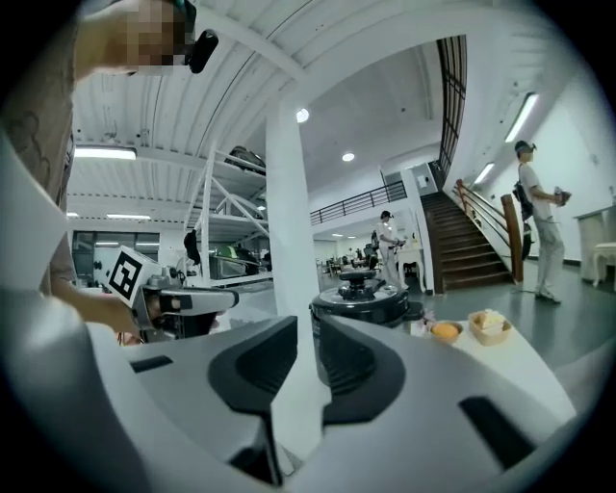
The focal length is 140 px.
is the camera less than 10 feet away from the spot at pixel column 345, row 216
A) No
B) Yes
A) No
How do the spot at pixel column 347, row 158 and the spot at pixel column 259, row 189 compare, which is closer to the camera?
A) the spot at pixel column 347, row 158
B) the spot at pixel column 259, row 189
B) the spot at pixel column 259, row 189
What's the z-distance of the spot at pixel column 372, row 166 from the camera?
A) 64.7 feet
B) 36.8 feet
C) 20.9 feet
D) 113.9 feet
C) 20.9 feet
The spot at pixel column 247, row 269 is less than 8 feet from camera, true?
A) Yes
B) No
A) Yes
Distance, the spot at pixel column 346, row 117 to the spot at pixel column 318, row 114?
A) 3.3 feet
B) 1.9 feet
A) 3.3 feet
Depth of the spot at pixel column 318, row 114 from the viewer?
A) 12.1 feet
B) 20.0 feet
A) 12.1 feet
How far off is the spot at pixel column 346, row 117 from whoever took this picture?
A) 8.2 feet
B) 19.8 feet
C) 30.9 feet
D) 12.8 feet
D) 12.8 feet
